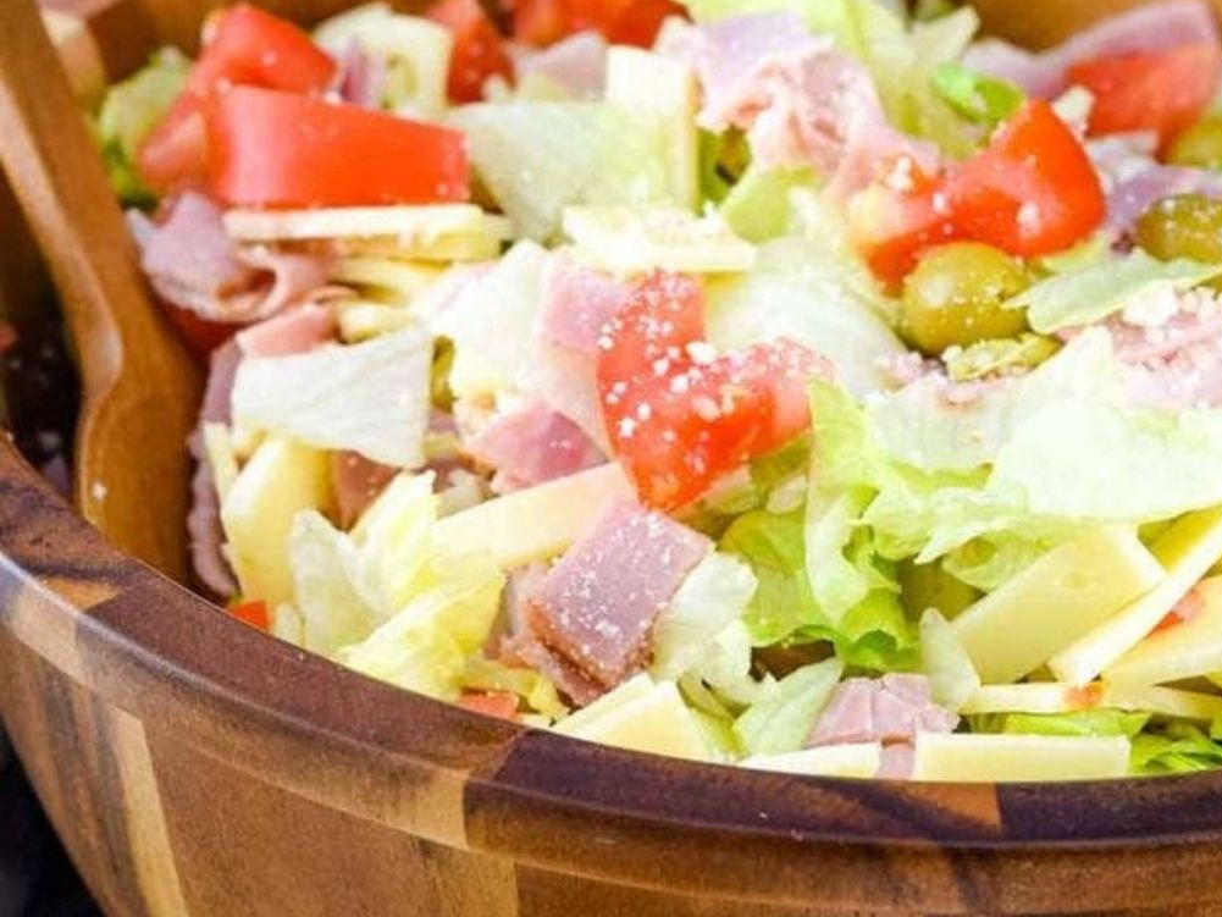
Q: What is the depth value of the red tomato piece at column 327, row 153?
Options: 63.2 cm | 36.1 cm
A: 63.2 cm
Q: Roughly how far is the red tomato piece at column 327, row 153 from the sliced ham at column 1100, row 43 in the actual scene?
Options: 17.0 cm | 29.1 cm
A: 17.0 cm
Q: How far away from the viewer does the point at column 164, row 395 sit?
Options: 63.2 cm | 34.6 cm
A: 63.2 cm
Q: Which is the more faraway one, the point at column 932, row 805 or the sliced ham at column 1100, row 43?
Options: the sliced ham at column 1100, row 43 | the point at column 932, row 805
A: the sliced ham at column 1100, row 43
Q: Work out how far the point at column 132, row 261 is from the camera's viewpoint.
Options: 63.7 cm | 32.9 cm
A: 63.7 cm
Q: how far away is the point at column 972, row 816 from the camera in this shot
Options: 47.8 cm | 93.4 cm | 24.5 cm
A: 47.8 cm
